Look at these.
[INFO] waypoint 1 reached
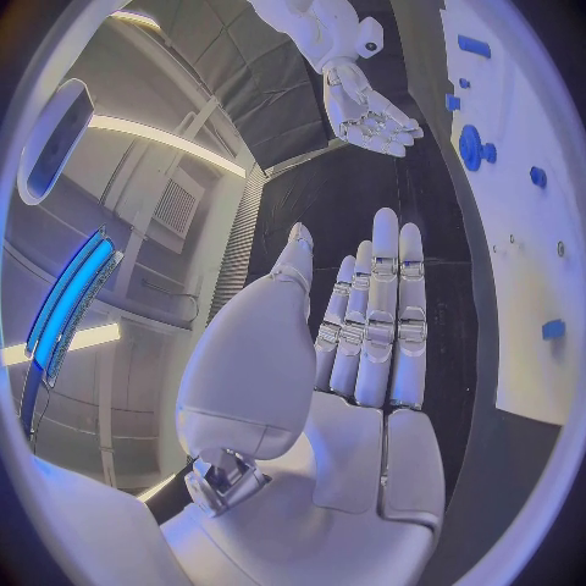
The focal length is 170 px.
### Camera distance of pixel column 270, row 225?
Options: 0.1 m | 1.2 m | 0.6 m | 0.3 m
1.2 m

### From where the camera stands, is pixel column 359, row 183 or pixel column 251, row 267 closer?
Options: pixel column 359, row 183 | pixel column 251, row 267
pixel column 359, row 183

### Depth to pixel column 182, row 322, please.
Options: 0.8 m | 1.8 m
1.8 m

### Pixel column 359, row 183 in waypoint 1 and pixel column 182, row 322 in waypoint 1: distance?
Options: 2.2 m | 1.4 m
2.2 m

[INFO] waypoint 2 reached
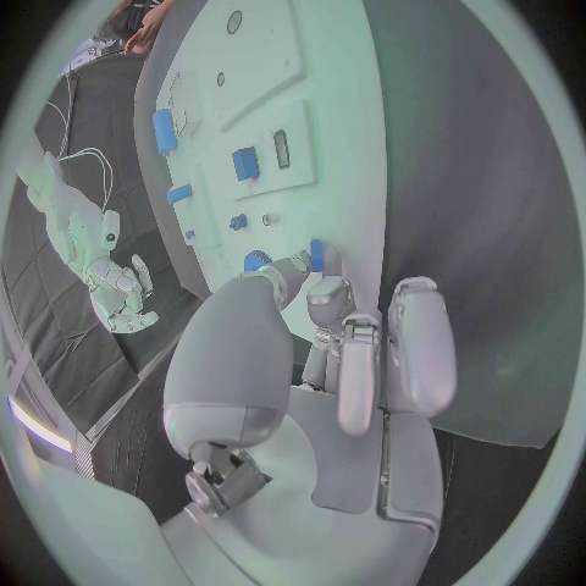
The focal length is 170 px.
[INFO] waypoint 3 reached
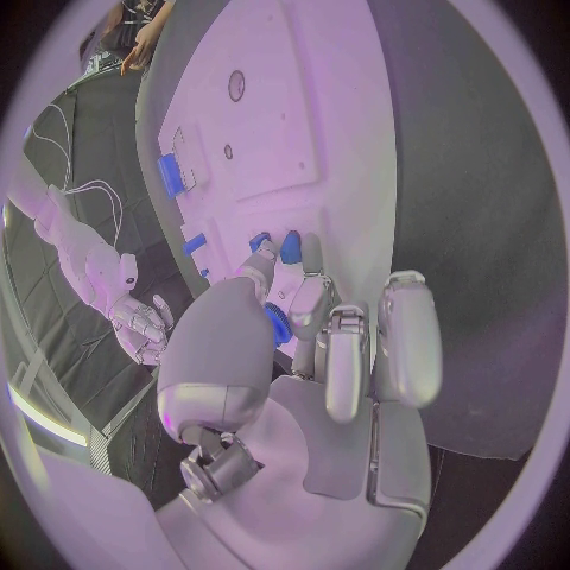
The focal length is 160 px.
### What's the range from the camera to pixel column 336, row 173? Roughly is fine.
0.1 m.

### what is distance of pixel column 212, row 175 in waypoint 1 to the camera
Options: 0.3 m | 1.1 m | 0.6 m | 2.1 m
2.1 m

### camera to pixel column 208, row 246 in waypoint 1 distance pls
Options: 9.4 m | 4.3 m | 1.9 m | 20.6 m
1.9 m

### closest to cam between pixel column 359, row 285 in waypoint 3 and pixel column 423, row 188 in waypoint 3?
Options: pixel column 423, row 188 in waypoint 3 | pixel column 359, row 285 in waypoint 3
pixel column 423, row 188 in waypoint 3

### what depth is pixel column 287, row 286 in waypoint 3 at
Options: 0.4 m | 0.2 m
0.2 m

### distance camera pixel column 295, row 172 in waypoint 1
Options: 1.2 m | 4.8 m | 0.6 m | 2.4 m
1.2 m

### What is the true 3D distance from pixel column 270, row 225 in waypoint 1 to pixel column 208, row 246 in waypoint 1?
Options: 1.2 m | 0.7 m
1.2 m

